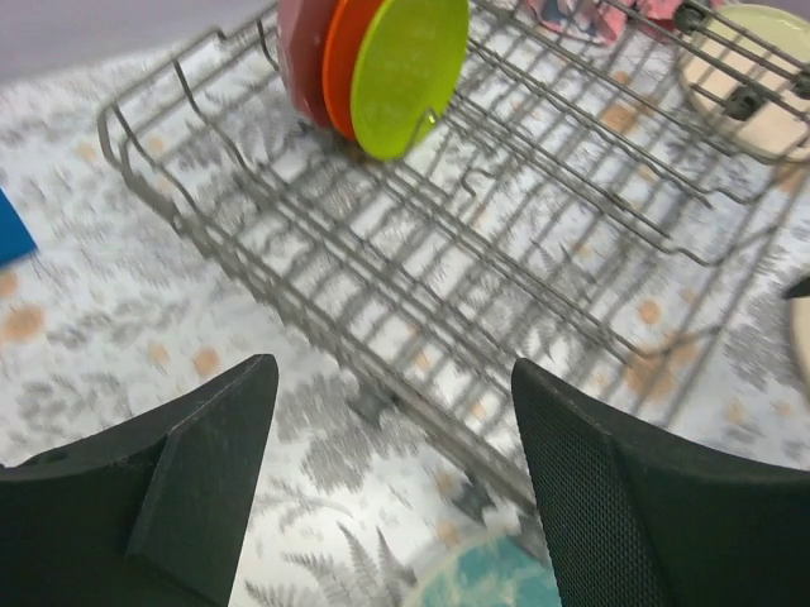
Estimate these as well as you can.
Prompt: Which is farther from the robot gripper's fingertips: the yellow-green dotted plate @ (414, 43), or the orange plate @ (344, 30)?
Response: the yellow-green dotted plate

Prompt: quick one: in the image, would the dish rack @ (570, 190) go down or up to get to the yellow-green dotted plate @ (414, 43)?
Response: up

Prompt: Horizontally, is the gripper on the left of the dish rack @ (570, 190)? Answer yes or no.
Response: yes

